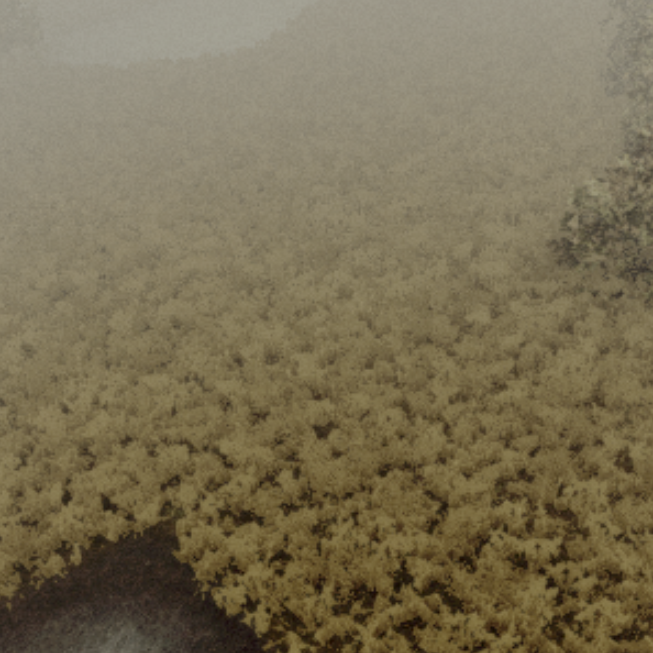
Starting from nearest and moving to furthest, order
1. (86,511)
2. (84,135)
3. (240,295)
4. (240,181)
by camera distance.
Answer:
1. (86,511)
2. (240,295)
3. (240,181)
4. (84,135)

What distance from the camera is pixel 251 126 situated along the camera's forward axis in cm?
2788

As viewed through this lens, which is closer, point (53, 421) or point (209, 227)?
point (53, 421)

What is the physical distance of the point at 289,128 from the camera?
27.6 m

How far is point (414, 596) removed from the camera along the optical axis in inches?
356

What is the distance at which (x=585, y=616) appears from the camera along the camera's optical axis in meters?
8.93

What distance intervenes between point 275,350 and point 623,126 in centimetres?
1150

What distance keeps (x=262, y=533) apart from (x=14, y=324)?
32.0 ft

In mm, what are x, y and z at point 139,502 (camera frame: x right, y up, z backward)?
(-3135, -2956, -11293)

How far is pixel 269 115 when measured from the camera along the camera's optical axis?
96.2 ft

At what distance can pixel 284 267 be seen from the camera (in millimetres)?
18509

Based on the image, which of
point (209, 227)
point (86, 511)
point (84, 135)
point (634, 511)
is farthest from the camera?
point (84, 135)

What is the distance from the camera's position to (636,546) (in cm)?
915

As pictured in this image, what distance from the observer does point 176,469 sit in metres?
12.2

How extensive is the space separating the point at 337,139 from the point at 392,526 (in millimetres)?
17862

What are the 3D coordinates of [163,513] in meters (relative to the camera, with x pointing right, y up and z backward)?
(-2.80, -3.22, -11.57)

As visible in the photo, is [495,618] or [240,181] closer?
[495,618]

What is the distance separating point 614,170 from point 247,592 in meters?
10.4

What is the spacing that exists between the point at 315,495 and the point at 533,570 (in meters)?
3.62

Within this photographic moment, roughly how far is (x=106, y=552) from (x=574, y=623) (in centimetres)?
718

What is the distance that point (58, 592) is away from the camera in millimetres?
10346

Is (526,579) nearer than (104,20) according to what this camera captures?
Yes

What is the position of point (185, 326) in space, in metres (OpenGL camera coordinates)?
(-3.34, -0.09, -16.61)
